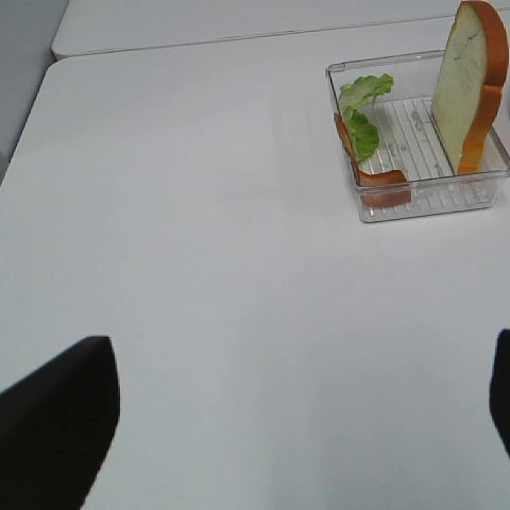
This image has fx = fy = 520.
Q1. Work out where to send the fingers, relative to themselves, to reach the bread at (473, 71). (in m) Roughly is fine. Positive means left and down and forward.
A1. (-0.15, -0.04, 0.36)

